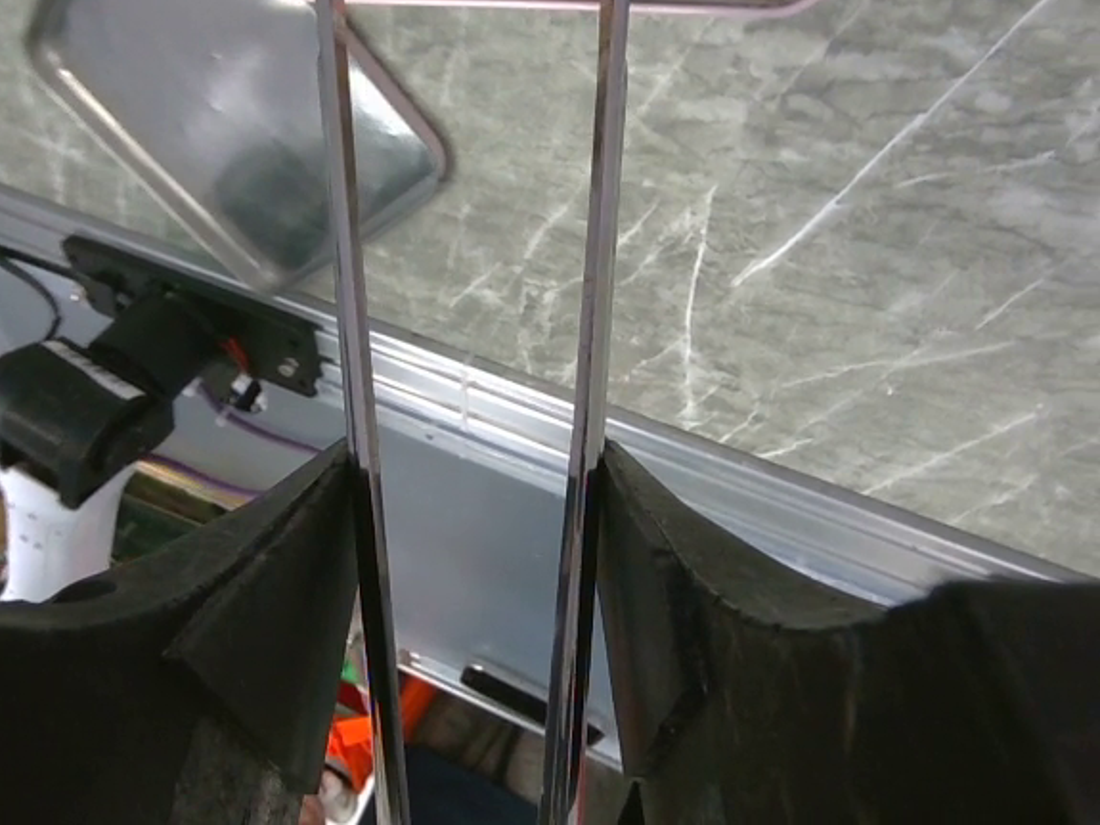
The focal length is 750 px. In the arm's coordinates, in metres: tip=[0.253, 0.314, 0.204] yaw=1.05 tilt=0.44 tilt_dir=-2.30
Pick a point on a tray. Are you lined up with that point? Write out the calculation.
Tray: at (176, 50)
Spot straight below the gripper: (476, 454)
Error right in the picture ≈ -0.253 m
Error up in the picture ≈ -0.031 m, ignoring height (the point only appears above the landing spot because of the viewpoint)
Picture right, in the arm's axes = (cos(yaw), sin(yaw)) = (cos(1.05), sin(1.05)) = (0.498, 0.867)
Picture up, in the arm's axes = (-sin(yaw), cos(yaw)) = (-0.867, 0.498)
Move = error right × picture right + error up × picture up = -0.253 × (0.498, 0.867) + (-0.031) × (-0.867, 0.498) = (-0.099, -0.235) m
Goal = tip + move = (0.253, 0.314) + (-0.099, -0.235) = (0.154, 0.079) m
Distance to move = √((-0.099)² + (-0.235)²) = 0.255 m
Lined up (within 0.02 m)? 0.255 ≥ 0.02, so no
